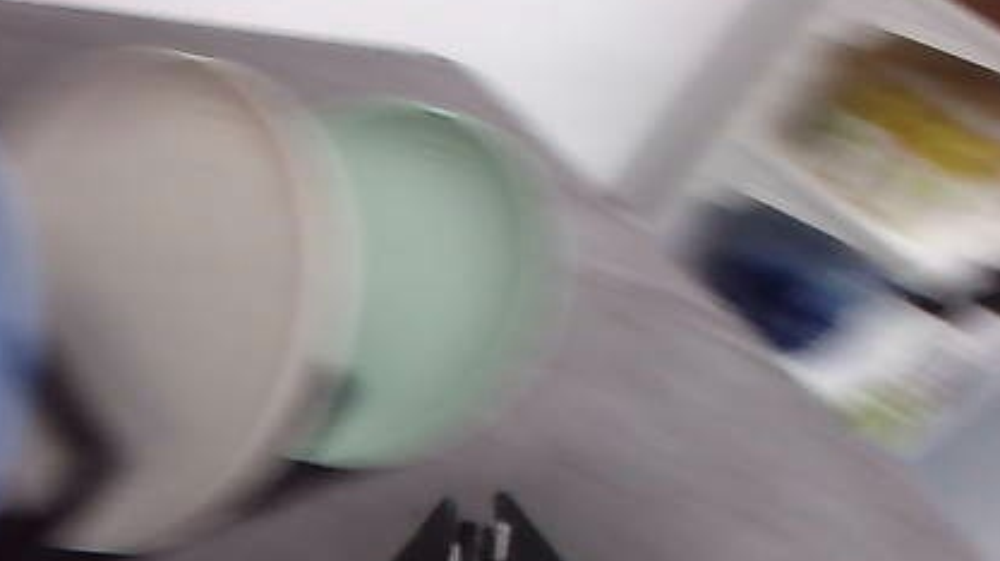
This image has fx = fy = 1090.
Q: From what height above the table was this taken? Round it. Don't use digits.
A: Thirty-nine centimetres.
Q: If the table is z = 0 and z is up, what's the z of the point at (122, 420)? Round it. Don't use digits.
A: Five centimetres.
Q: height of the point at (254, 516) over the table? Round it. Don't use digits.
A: Zero centimetres.
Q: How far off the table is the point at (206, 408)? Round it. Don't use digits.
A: Nine centimetres.
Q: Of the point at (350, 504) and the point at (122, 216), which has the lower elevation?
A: The point at (350, 504).
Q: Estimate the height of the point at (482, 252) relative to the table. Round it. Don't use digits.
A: Thirteen centimetres.
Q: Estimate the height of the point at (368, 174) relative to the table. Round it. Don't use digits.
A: Twelve centimetres.
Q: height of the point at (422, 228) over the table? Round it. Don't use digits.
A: Twelve centimetres.
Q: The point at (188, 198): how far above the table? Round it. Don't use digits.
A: Fourteen centimetres.
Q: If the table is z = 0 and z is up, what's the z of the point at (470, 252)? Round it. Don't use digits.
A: Thirteen centimetres.
